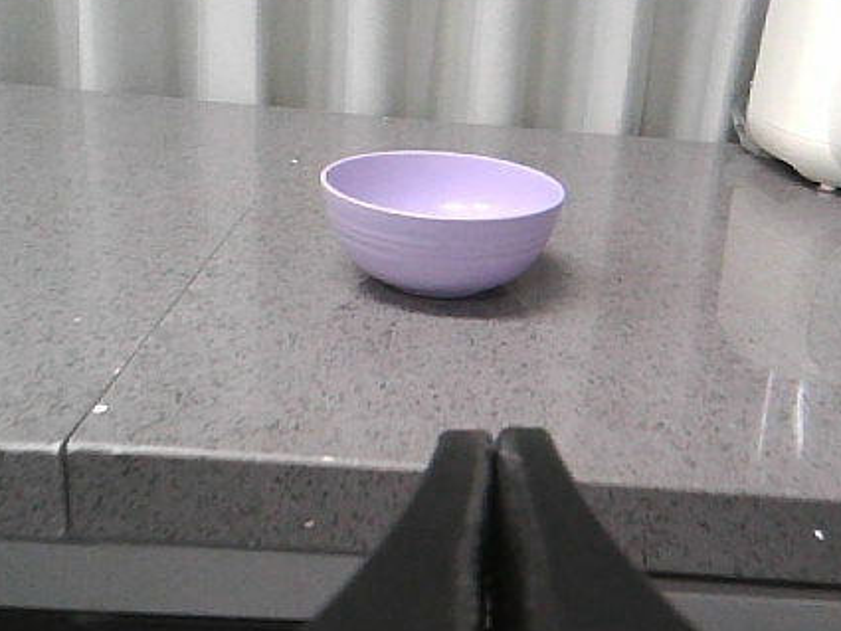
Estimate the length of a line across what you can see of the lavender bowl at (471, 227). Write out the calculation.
Real size ~ 11.5 cm
Edges: (329, 212), (549, 236)
Size in the image = sqrt((549 - 329)**2 + (236 - 212)**2) = 221 px
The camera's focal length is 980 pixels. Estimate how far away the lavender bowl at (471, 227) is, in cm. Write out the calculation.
Distance = focal length * real size / size in the image = 980 * 11.5 / 221 = 51.0 cm
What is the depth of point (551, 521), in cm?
9.3
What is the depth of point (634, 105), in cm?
100.0
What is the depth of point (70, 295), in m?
0.494
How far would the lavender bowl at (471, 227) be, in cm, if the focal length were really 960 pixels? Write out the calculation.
Distance = focal length * real size / size in the image = 960 * 11.5 / 221 = 50.0 cm
